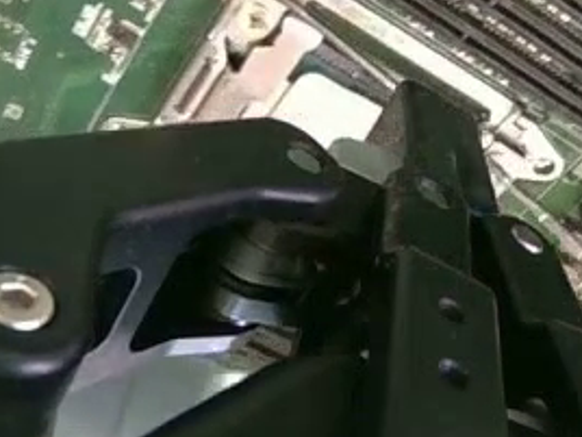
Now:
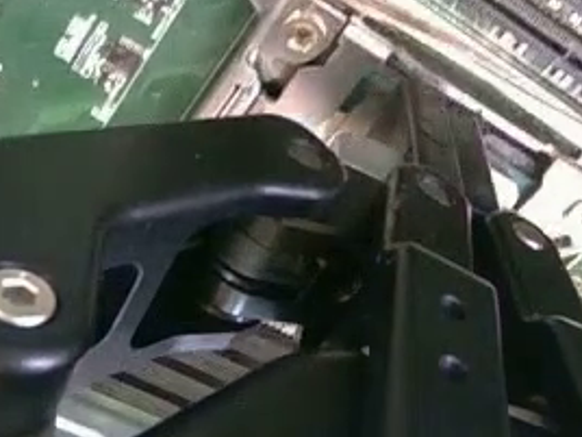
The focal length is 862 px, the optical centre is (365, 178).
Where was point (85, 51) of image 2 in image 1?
[96, 30]
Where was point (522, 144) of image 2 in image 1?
hidden
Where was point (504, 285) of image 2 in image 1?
on the gripper
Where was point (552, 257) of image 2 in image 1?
on the gripper
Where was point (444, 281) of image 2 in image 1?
on the gripper
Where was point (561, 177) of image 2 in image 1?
hidden
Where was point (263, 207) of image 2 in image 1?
on the gripper
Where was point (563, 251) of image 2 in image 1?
hidden
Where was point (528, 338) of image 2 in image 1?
on the gripper
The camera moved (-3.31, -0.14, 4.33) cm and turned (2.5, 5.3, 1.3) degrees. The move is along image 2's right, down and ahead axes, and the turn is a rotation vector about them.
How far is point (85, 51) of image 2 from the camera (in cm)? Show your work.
Match in image 1: (96, 30)
Lens distortion: small
With the camera's turn undone = (96, 30) rotated by (-2.5, -5.3, -1.3) degrees = (5, 71)
Disparity in x = 5 - 85 = -80 px
Pixels from centre = 5 - 365 = -360 px
Depth = (focal length * move right - pixels from centre * move ahead) / disparity = (862 * (-3.31) - (-360) * 4.33) / (-80) = (-2853.22 - (-1558.8)) / (-80) = -1294.42 / (-80) = 16.2 cm
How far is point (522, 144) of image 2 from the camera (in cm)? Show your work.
Match in image 1: hidden, so can't triangulate
Depth by eye ≈ 17.0 cm
